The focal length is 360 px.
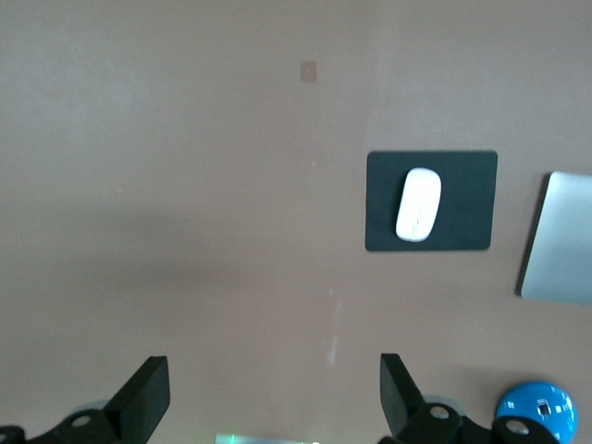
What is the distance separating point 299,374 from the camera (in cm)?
63.1

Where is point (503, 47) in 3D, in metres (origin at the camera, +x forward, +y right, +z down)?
(0.532, 0.307, -0.268)

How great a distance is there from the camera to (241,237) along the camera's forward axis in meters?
0.58

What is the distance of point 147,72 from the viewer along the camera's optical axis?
21.10 inches

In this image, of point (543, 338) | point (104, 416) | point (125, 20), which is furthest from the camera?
point (543, 338)

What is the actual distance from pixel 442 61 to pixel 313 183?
267mm

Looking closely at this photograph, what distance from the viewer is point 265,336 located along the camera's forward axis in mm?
617

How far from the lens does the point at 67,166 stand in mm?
561

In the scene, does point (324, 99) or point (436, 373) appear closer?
point (324, 99)

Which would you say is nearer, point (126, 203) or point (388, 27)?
point (388, 27)

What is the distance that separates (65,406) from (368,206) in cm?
64.4

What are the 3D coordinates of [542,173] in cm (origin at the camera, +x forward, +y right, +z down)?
(56.8, 38.9, -8.4)

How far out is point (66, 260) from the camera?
1.934 ft

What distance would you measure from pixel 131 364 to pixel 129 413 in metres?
0.59

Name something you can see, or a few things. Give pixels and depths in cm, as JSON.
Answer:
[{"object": "mouse", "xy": [418, 204], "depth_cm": 55.5}]

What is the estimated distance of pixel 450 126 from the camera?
0.55 m

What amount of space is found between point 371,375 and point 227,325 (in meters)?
0.27

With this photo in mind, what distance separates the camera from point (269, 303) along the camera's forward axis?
60.6 cm
